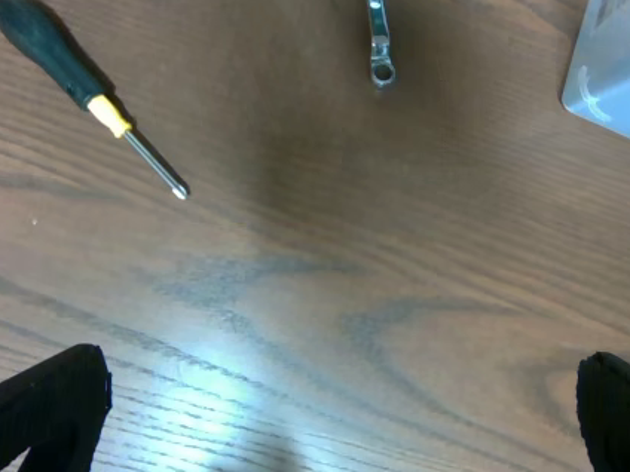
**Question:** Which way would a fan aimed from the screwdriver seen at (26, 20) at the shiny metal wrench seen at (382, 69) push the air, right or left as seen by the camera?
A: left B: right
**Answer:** B

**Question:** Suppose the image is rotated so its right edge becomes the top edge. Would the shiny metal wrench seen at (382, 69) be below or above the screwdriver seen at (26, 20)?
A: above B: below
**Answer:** A

